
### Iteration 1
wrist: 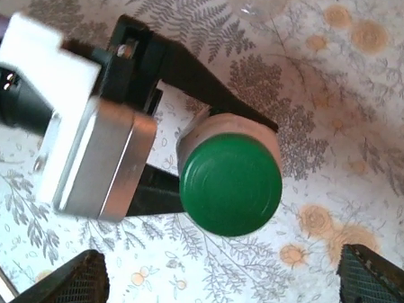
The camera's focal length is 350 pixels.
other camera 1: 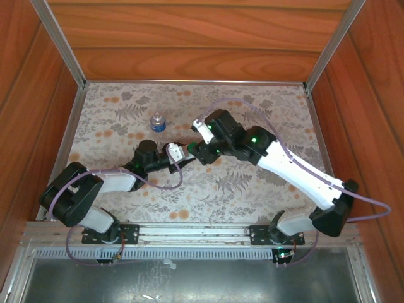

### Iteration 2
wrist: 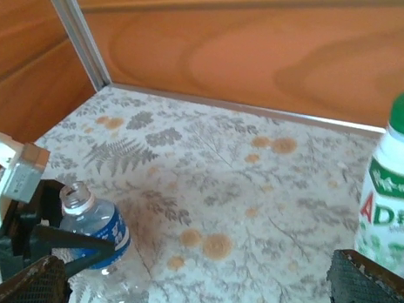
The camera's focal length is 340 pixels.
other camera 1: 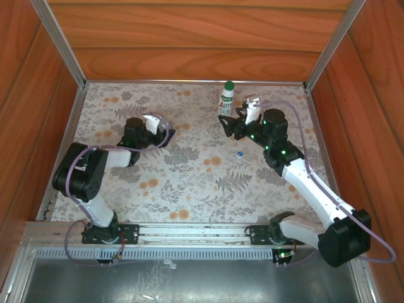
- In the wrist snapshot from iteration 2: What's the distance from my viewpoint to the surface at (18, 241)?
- About 30.0 cm from the camera.
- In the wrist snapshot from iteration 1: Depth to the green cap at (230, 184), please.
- I'd say 13.0 cm.
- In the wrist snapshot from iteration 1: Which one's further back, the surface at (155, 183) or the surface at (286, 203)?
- The surface at (286, 203) sits farther back.
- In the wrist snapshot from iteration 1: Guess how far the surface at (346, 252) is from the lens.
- Approximately 8.9 cm.
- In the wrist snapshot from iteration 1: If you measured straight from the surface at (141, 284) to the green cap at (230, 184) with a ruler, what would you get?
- The distance is about 24.3 cm.
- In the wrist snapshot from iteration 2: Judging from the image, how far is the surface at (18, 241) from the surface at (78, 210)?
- ~5.9 cm
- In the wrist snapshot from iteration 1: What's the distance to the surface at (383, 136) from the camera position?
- Maybe 33.8 cm.
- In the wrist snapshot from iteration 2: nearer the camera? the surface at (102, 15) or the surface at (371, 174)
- I'd say the surface at (371, 174).
